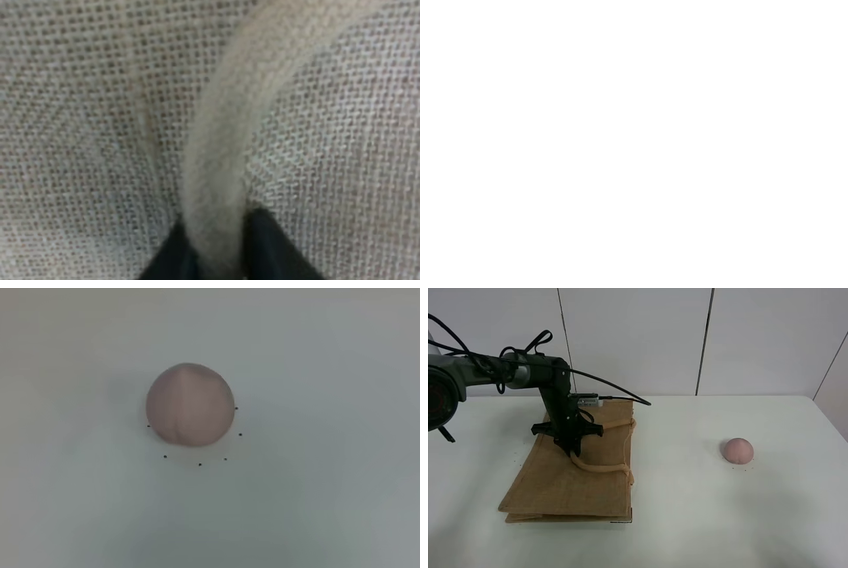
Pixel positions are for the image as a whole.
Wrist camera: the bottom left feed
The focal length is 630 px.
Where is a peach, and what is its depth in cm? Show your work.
Location: (188, 402)
Edge pixels: (146, 399), (233, 410)
Size in the image = √((233 - 146)² + (410 - 399)²) = 88 px
Physical size ≈ 6.8 cm
Depth = focal length × physical size / size in the image = 630 × 6.8 / 88 = 48.7 cm
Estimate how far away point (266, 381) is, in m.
0.558
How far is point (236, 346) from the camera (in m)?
0.589
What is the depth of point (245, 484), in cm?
48.1
